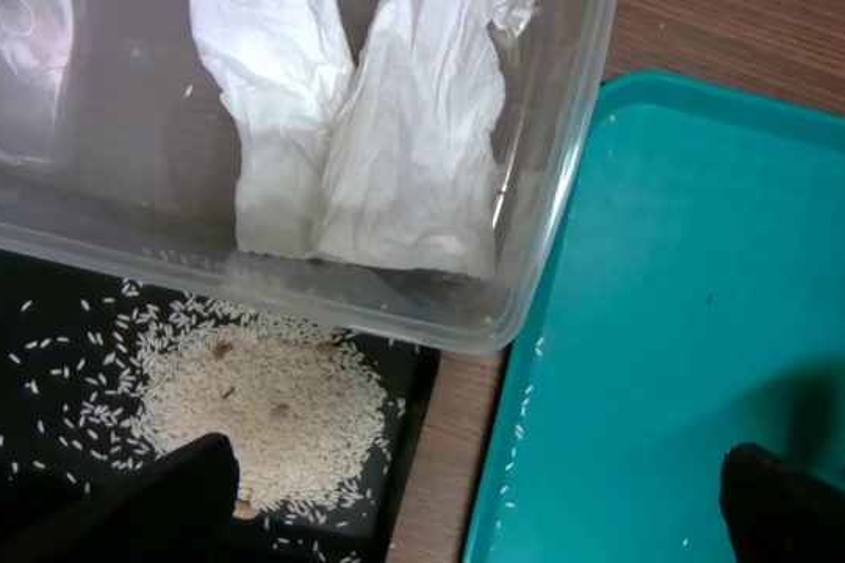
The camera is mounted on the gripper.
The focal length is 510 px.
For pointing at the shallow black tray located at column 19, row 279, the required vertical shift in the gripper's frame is down.
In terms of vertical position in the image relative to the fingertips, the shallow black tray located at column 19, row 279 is further up.
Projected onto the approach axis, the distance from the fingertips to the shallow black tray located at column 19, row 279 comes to 17.9 cm.
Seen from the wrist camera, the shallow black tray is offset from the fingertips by 25.5 cm left.
